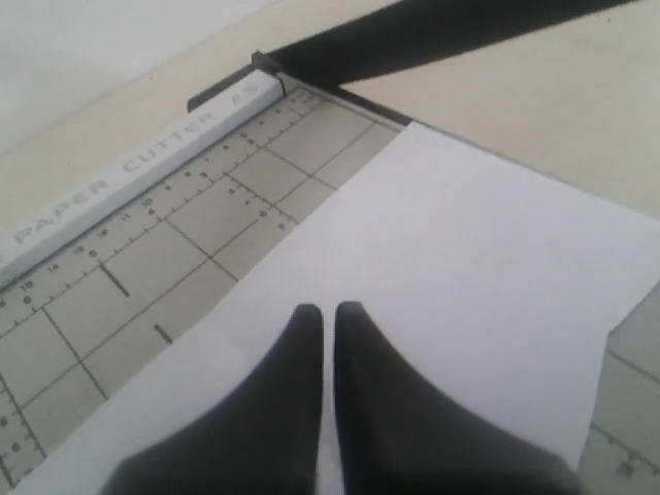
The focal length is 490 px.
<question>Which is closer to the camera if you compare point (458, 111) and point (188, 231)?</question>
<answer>point (188, 231)</answer>
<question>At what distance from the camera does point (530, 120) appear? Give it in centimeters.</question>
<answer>26.3</answer>
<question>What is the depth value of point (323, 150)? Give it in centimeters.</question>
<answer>21.1</answer>
